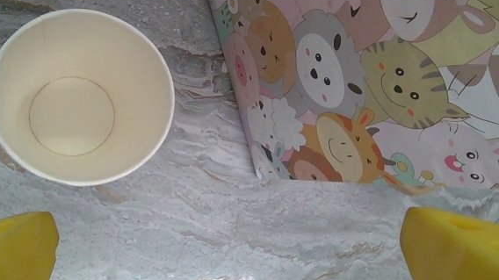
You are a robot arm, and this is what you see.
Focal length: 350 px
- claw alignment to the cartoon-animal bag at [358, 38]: Right by 0.076 meters and up by 0.018 meters.
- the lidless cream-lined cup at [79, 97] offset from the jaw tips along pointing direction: 0.171 meters.
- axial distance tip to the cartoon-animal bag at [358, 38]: 0.127 meters.
